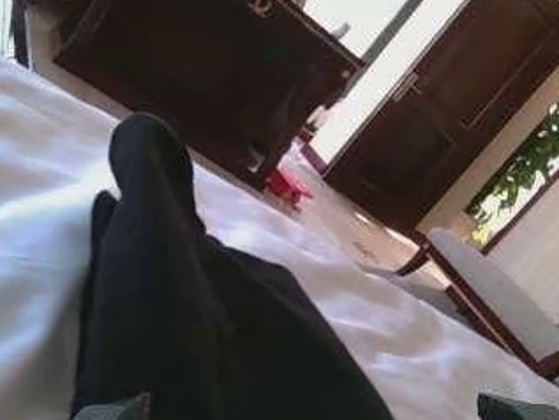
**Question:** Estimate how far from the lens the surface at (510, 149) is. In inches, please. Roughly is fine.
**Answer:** ~208 inches.

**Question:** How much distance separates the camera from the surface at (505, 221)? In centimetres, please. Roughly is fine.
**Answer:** ~489 centimetres.

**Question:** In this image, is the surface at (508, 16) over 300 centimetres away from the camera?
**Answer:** Yes.

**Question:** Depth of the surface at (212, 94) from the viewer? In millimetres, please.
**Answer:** ~3411 millimetres.

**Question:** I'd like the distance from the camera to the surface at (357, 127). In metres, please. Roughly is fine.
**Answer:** ~4.89 metres.

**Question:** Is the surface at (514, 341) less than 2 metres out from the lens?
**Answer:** No.

